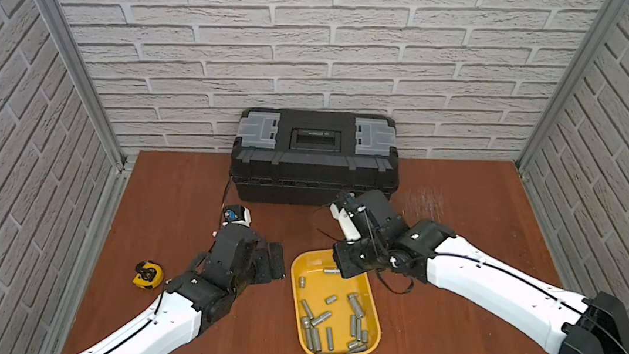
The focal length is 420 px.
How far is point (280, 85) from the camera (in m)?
1.087
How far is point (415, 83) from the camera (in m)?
1.081
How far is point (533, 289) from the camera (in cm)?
49.8
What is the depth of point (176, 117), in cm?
115.9
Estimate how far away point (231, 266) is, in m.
0.642
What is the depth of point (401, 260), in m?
0.590
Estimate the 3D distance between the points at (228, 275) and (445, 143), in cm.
84.6
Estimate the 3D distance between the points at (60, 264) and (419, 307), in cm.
83.2
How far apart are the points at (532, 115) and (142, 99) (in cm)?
104.9
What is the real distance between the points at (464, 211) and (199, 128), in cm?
75.8
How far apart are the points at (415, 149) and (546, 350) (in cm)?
83.6
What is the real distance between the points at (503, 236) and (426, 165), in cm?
29.3
